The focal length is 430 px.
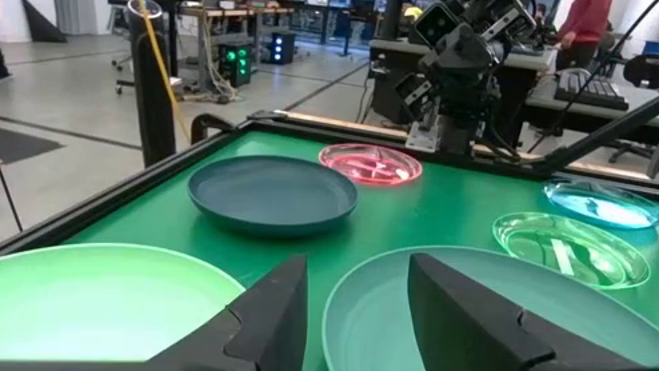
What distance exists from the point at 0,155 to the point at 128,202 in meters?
3.102

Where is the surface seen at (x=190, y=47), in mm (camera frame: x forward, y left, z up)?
(5192, 1671, 1650)

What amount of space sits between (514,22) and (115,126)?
3.696 m

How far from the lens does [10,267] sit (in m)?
0.306

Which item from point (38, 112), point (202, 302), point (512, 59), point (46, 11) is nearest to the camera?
point (202, 302)

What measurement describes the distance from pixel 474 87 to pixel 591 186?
24.3 centimetres

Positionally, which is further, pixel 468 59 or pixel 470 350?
pixel 468 59

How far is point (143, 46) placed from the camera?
1670 mm

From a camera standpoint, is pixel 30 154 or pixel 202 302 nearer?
pixel 202 302

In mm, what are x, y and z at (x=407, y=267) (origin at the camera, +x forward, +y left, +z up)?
(399, -72, -76)

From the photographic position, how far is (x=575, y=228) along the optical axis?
1.750 ft

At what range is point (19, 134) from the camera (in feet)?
10.639

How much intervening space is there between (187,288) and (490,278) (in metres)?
0.276

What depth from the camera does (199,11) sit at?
15.451ft

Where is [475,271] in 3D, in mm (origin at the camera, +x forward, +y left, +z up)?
(415, -140, -83)

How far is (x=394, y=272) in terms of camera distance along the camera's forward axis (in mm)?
388

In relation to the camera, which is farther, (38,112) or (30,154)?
(38,112)

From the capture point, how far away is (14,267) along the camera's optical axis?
0.308m

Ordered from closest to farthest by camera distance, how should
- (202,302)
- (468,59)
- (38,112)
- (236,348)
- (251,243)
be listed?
(236,348)
(202,302)
(251,243)
(468,59)
(38,112)

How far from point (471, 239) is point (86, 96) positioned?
4.764 meters

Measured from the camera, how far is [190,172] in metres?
0.591

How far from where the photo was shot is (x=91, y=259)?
1.095 feet

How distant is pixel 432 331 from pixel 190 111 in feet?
14.556
